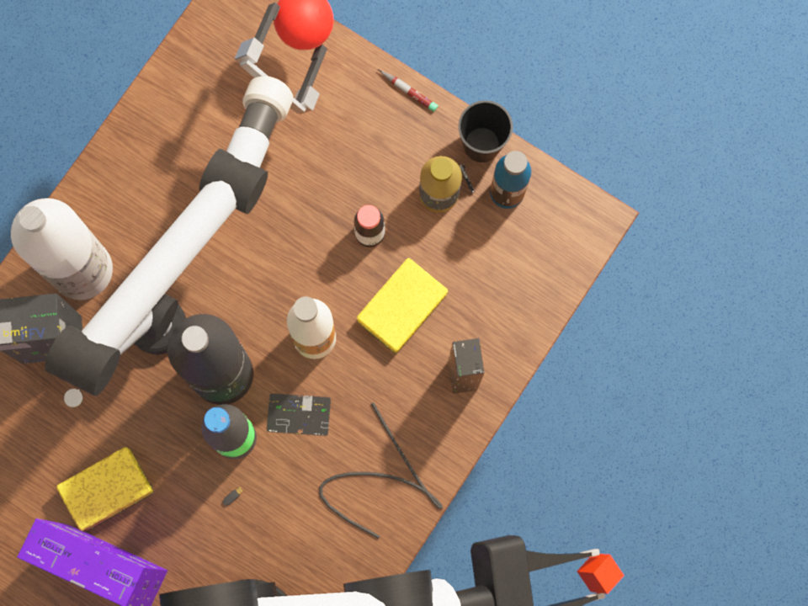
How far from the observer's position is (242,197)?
6.557 feet

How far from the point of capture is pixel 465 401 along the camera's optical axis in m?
2.18

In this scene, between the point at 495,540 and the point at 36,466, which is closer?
the point at 495,540

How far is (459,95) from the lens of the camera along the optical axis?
2.92m

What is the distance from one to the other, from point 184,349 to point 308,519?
14.50 inches

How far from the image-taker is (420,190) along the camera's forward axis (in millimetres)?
2191

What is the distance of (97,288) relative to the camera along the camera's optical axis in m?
2.18

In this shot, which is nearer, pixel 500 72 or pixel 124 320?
pixel 124 320

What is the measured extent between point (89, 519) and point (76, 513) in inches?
0.79

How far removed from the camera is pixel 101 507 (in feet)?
6.94

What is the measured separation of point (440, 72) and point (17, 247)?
45.98 inches

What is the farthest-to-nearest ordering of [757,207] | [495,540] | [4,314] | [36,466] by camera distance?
[757,207], [36,466], [4,314], [495,540]

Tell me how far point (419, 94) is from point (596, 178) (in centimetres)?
73.0

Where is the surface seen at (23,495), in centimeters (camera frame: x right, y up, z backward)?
(-52.5, -26.5, -215.4)

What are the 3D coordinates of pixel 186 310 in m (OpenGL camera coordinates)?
(-0.307, -0.010, -2.202)

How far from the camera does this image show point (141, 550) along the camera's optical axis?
2141mm

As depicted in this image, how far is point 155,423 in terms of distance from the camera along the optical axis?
2.17 meters

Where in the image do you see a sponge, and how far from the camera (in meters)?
(401, 305), 2.174 meters

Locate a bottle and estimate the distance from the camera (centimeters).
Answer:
(510, 180), 210.8 centimeters
